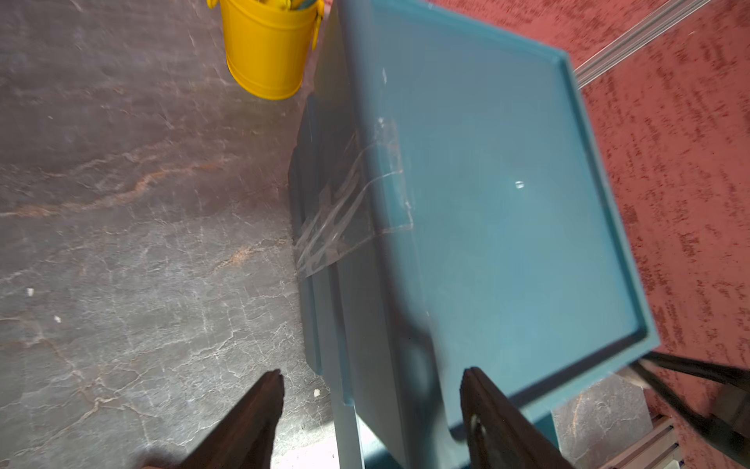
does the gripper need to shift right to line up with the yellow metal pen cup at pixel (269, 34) No.
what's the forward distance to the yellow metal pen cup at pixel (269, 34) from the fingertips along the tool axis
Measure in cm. 24.8
